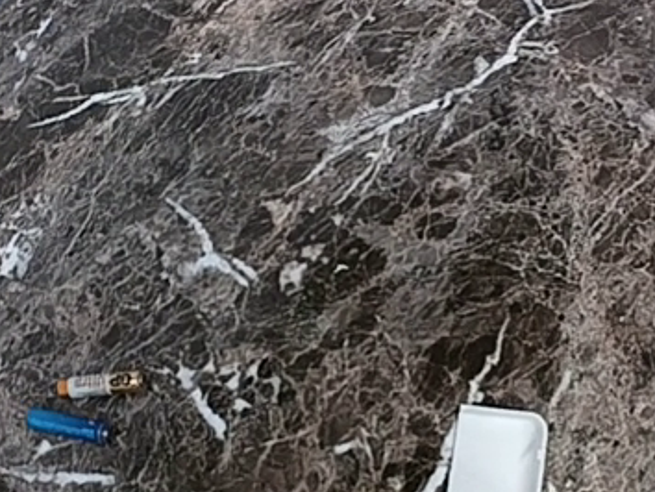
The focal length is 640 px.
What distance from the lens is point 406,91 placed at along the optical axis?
330 millimetres

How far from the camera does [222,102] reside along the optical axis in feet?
1.134

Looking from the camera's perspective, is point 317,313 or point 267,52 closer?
point 317,313

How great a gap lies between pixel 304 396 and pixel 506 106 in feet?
0.584

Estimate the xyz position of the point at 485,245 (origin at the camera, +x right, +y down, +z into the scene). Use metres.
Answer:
(0.072, -0.001, 0.284)

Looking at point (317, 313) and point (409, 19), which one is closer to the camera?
point (317, 313)

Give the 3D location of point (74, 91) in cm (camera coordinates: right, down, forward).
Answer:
(-15.9, -9.9, 37.3)

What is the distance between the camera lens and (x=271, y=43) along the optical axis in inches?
14.25

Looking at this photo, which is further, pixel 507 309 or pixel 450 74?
pixel 450 74

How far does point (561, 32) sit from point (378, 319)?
0.200 meters

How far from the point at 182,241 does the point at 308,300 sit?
0.073m

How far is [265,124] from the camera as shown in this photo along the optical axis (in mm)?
334

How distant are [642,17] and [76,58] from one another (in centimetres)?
36.0

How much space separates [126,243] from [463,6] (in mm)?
236

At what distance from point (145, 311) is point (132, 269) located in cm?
2.5

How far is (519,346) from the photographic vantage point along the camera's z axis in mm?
260

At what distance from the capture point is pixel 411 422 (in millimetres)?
252

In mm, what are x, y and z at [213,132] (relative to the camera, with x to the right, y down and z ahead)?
(-61, -62, 337)

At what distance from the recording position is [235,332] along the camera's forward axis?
282 millimetres

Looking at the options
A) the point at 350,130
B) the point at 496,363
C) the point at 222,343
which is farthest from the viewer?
the point at 350,130

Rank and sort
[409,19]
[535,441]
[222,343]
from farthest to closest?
[409,19] → [222,343] → [535,441]

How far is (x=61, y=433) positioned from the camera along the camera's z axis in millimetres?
262

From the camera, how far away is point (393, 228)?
294mm
